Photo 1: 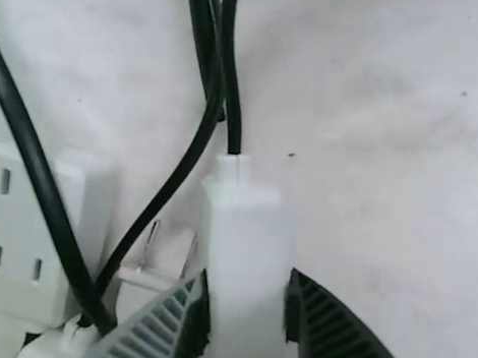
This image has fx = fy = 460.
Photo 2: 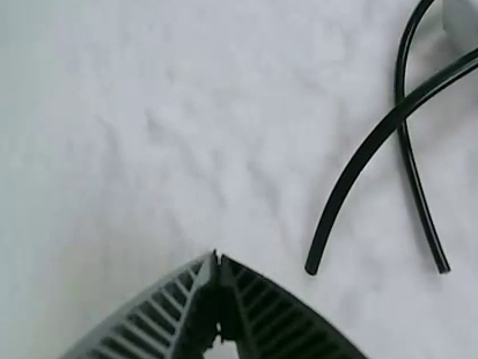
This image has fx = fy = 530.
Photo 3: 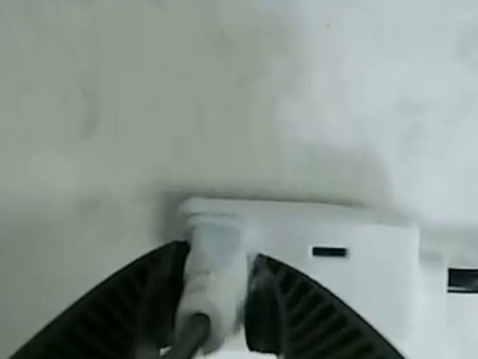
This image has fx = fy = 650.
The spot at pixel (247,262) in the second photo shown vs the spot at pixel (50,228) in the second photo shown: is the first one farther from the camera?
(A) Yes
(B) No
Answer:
B
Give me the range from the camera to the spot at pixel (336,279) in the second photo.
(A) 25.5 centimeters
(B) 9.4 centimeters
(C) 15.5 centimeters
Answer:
C
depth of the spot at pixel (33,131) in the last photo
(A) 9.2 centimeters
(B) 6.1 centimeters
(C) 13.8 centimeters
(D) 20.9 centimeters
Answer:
C
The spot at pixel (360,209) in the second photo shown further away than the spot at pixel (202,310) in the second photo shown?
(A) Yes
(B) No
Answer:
A
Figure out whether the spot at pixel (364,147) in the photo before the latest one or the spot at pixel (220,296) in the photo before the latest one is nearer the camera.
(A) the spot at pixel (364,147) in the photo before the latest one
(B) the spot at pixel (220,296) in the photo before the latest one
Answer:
B
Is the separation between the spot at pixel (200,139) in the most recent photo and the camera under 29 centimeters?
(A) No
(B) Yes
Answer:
B
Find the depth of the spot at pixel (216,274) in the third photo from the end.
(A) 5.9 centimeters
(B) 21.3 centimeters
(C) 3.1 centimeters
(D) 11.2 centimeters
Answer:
D
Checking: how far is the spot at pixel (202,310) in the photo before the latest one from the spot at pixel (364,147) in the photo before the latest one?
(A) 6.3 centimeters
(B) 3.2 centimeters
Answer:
A
